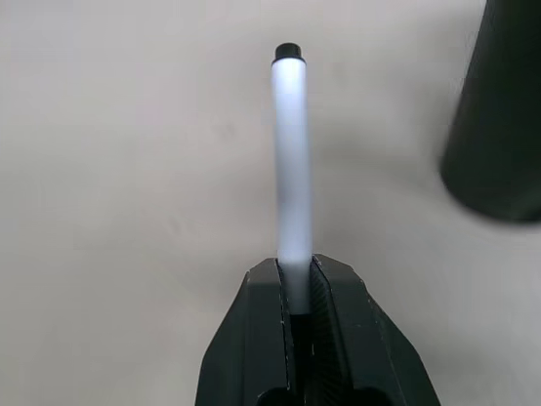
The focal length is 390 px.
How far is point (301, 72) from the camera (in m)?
0.093
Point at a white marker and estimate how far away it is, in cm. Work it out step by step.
Position in the image: (292, 175)
Endpoints: (288, 43), (298, 313)
Apparent span = √((298 − 288)² + (313 − 43)²) = 270 px
True span ≈ 6.4 cm
Distance = focal length × true span / apparent span = 390 × 6.4 / 270 = 9.2 cm
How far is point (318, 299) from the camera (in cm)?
7.8
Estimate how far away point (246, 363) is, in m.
0.060
